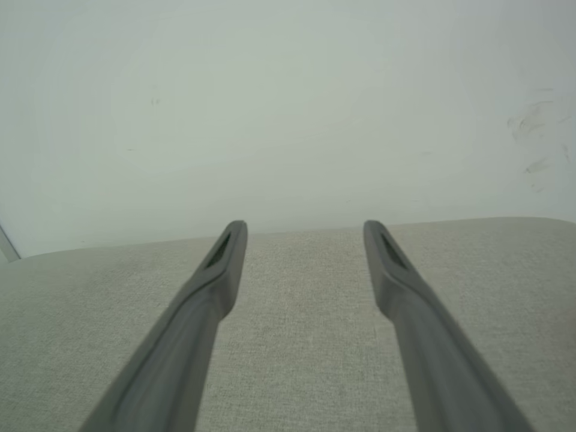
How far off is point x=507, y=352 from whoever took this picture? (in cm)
approximately 23.1 centimeters
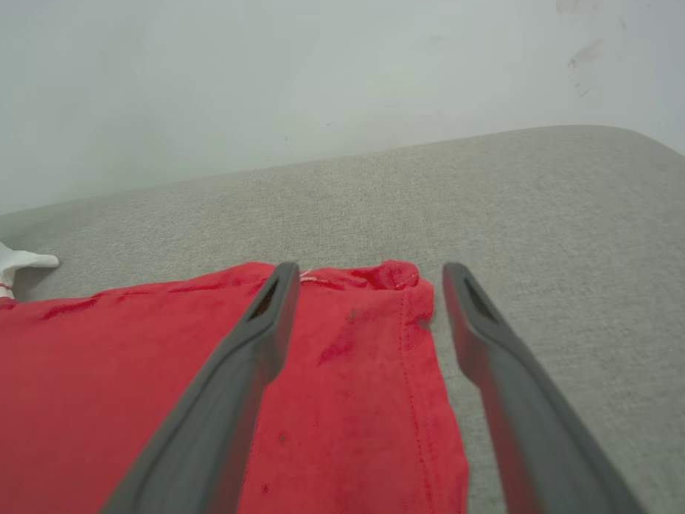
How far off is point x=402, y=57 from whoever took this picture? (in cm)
approximately 47.9 centimeters
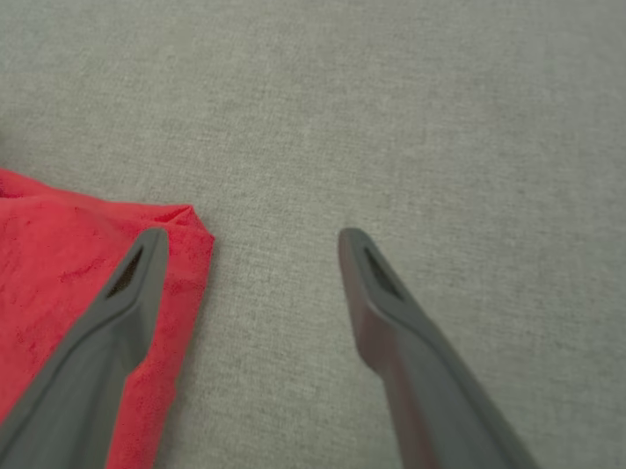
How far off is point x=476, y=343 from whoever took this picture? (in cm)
approximately 18.8 centimeters
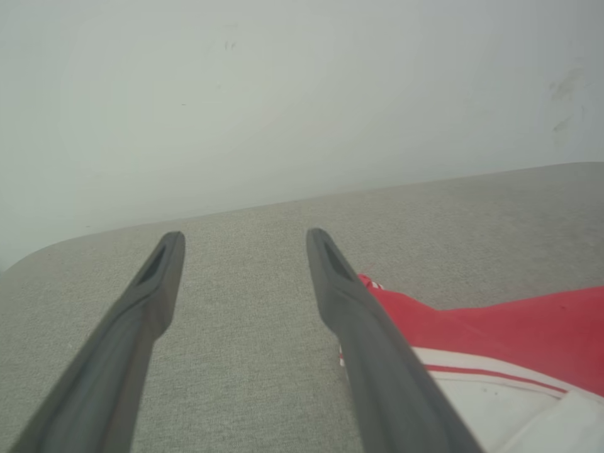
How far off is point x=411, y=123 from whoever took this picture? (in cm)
approximately 69.0 centimeters
